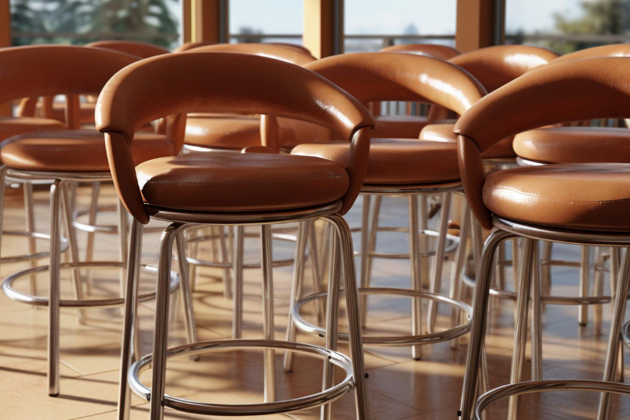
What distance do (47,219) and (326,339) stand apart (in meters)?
3.89

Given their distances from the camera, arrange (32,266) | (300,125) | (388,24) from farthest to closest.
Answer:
(388,24), (32,266), (300,125)

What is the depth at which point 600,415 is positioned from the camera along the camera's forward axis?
2373 millimetres

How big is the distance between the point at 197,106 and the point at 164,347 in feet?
1.89

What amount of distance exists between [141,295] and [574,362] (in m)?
1.38

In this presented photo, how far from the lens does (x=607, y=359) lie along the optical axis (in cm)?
228

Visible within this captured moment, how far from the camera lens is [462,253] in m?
3.17

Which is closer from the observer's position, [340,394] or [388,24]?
[340,394]

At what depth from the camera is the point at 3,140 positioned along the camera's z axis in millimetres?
3220

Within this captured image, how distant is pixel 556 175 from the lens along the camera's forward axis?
67.7 inches

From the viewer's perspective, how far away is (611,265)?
117 inches

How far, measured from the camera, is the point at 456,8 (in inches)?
213

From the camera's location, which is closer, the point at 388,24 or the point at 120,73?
the point at 120,73

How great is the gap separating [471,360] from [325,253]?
6.20 ft

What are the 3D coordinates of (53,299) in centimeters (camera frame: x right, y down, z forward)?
(-73, 25, 270)

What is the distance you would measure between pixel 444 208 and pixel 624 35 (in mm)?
2046

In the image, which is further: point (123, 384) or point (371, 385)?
point (371, 385)

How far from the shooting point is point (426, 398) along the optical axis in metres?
2.66

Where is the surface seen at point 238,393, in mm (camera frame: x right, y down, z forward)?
(-218, 522, 2719)

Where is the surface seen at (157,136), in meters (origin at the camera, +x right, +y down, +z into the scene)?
(-0.48, -0.22, 2.95)

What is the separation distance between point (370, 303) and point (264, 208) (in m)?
2.06

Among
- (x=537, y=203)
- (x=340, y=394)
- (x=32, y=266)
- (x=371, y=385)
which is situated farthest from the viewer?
(x=32, y=266)

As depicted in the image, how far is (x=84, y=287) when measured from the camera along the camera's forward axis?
13.2 feet
